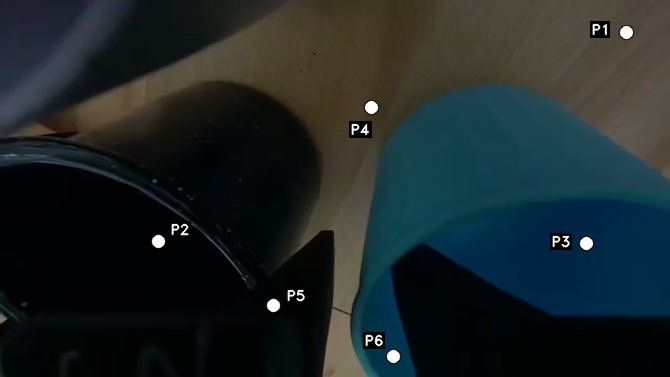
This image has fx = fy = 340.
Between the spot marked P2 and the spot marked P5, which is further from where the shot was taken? the spot marked P2
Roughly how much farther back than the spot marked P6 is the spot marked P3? 2.6 centimetres
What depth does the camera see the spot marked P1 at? 12.1 centimetres
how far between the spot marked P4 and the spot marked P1 9.6 centimetres
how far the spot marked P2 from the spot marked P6 11.4 centimetres
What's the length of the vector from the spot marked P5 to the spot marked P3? 12.9 centimetres
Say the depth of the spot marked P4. 15.1 centimetres
